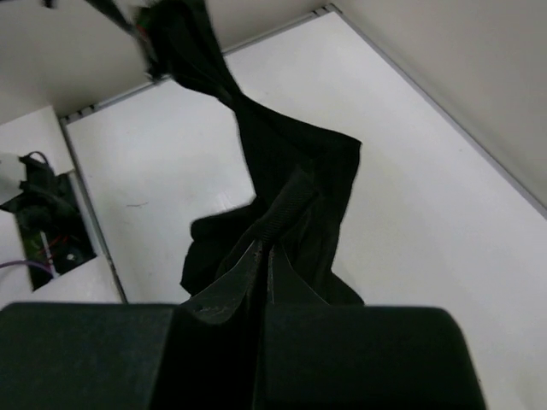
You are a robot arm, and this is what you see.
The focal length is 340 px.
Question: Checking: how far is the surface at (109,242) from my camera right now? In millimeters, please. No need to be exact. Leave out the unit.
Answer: 602

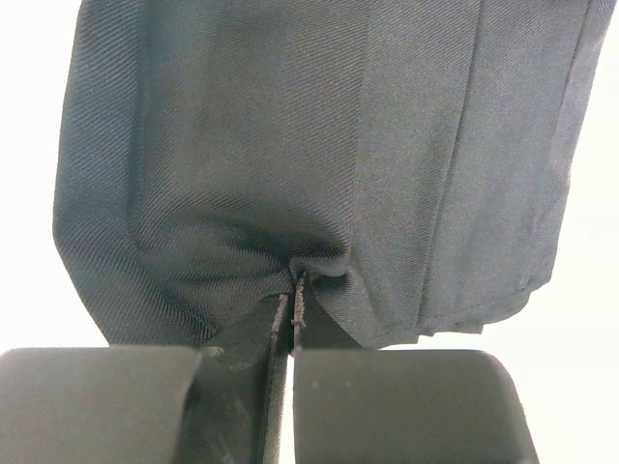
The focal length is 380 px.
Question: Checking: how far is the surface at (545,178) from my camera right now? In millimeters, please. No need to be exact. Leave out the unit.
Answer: 216

